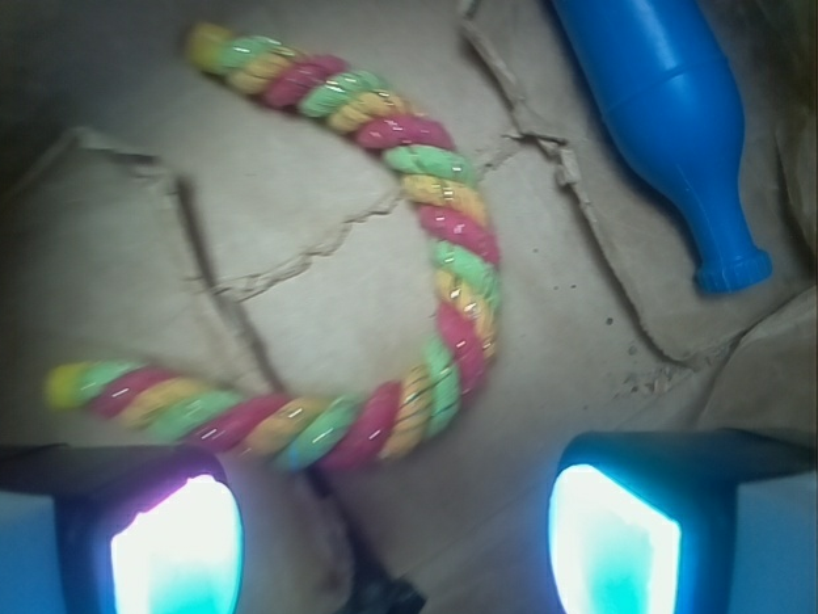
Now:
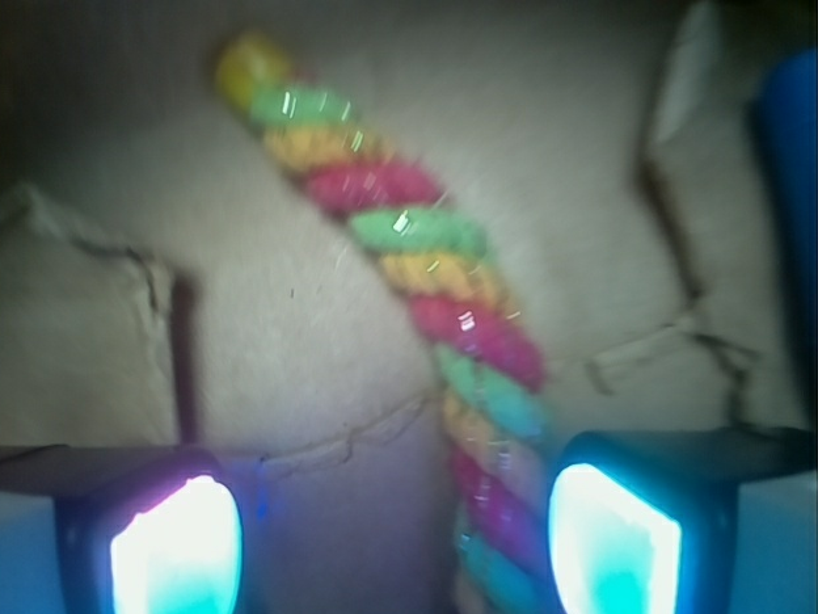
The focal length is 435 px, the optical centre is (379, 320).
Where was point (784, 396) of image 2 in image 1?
[598, 166]
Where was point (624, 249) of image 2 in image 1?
[461, 97]
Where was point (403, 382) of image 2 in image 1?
[333, 213]
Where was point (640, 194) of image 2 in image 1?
[464, 58]
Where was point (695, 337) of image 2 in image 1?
[523, 140]
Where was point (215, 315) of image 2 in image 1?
[206, 198]
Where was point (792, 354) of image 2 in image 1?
[598, 137]
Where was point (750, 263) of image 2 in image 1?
[551, 83]
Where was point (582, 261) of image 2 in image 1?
[434, 111]
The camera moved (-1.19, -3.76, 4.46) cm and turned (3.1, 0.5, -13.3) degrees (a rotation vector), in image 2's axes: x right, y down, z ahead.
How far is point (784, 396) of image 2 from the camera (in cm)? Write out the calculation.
In image 1: (598, 166)
Lens distortion: too large to triangulate
Estimated depth ≈ 8.0 cm
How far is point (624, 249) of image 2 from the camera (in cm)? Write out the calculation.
In image 1: (461, 97)
Lens distortion: small
Without the rotation = (461, 97) rotated by (-3.1, -0.5, 13.3) degrees = (500, 150)
Shift in x = 500 - 624 = -124 px
Pixels from centre = 500 - 379 = 121 px
Depth = (focal length * move right - pixels from centre * move ahead) / shift = (435 * (-1.19) - 121 * 4.46) / (-124) = (-517.65 - 539.66) / (-124) = -1057.31 / (-124) = 8.5 cm
